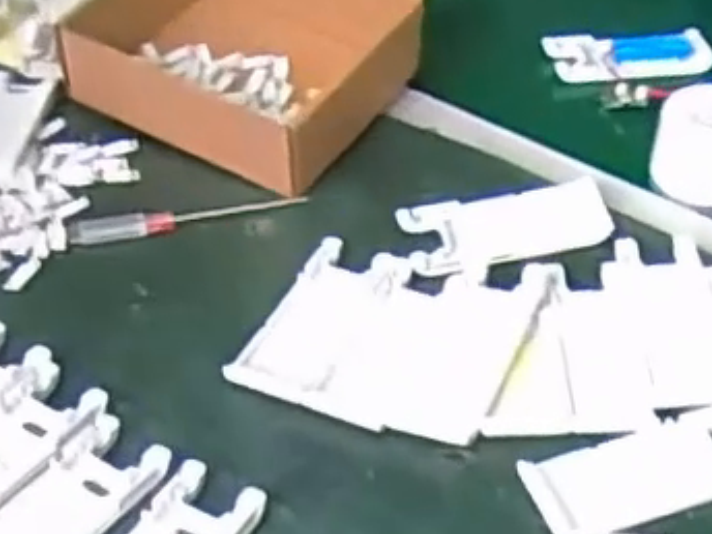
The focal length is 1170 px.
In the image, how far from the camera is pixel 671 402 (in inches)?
20.38

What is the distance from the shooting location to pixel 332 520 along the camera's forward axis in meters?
0.475

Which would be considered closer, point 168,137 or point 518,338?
point 518,338

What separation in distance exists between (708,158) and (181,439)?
1.044 ft

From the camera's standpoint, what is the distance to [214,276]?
0.591 metres

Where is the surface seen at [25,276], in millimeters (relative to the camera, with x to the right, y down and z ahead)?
(-163, 5, 588)

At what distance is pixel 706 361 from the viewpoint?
532mm

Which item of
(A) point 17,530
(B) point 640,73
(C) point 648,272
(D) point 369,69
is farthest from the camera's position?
(B) point 640,73

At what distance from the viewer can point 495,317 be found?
54.6 centimetres

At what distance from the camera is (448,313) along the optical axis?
1.811ft

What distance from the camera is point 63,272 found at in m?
0.593

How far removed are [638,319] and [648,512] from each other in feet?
0.363

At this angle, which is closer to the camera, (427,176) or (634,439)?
(634,439)

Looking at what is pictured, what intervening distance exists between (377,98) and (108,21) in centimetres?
17.8

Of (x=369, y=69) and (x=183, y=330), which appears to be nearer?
(x=183, y=330)

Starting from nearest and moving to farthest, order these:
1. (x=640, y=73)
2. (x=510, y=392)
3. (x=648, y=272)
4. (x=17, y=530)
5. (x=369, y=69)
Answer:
(x=17, y=530)
(x=510, y=392)
(x=648, y=272)
(x=369, y=69)
(x=640, y=73)

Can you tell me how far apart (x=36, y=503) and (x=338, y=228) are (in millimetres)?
212

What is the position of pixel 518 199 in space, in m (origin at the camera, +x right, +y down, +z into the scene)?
(0.086, -0.035, 0.612)

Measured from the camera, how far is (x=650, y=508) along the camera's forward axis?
477mm

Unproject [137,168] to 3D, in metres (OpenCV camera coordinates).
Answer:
(-0.121, -0.055, 0.660)

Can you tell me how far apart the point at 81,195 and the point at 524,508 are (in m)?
0.306

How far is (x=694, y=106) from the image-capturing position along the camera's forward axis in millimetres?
622

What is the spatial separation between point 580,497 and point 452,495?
0.174ft
